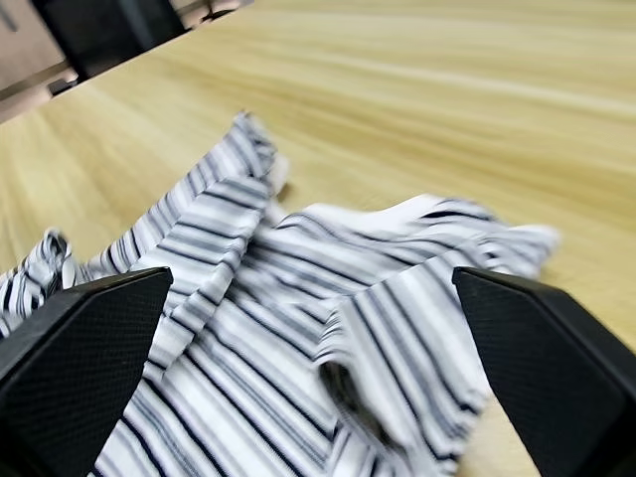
Q1. Does the spot at pixel [163, 229] sit beyond the 30 centimeters mark from the camera?
A1. No.

Q2. Depth estimate for the spot at pixel [68, 385], please.
A2. ~5.7 centimeters.

Q3. Find the depth of the spot at pixel [616, 34].
A3. ~30.3 centimeters.

Q4. I want to know how far the spot at pixel [136, 119] is from the camera.
A4. ~40.5 centimeters.

Q5. Check: the spot at pixel [452, 101] nearer than 10 centimeters to camera?
A5. No.

Q6. For the spot at pixel [350, 198] and the spot at pixel [192, 103], whose distance to the camera is larger?
A6. The spot at pixel [192, 103].

Q7. From the spot at pixel [452, 101], how far is the spot at pixel [68, 385]?
A7. ~32.7 centimeters.

Q8. Roughly how far is the spot at pixel [350, 198] from the spot at pixel [616, 34] in the actual scene?
A8. ~35.6 centimeters.

